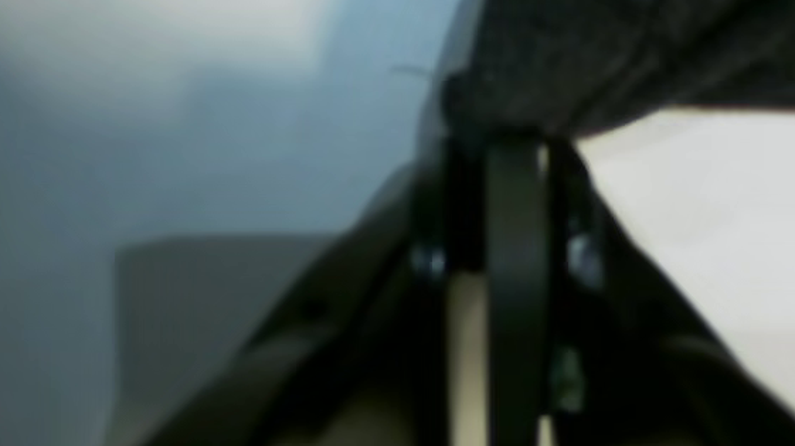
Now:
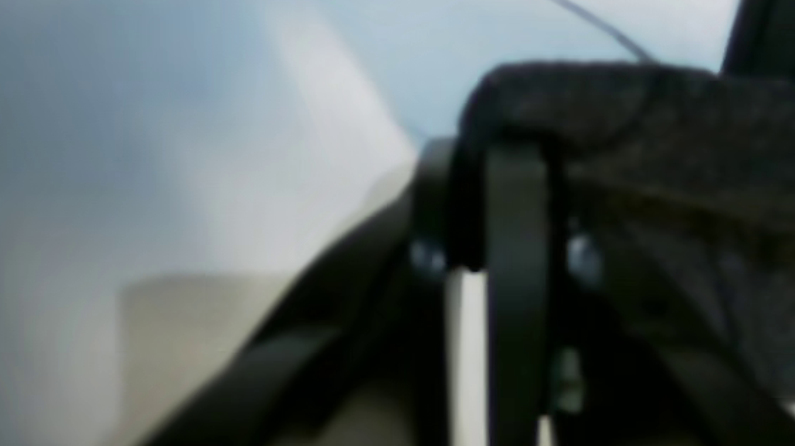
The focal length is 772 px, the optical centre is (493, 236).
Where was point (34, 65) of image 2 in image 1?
out of view
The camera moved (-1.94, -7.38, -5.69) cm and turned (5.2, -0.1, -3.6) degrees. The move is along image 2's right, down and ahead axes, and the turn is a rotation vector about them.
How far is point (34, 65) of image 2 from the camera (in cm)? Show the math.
Match in image 1: out of view, so can't triangulate
Estimated depth ≈ 19.6 cm
